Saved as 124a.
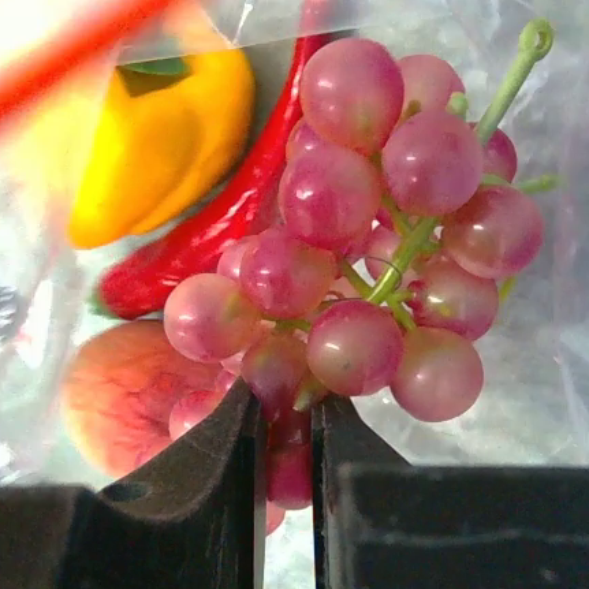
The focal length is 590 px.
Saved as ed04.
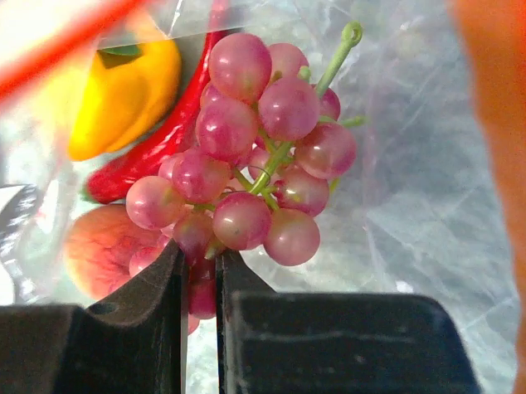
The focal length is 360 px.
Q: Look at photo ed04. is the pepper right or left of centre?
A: left
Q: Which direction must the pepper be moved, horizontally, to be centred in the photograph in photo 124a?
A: right
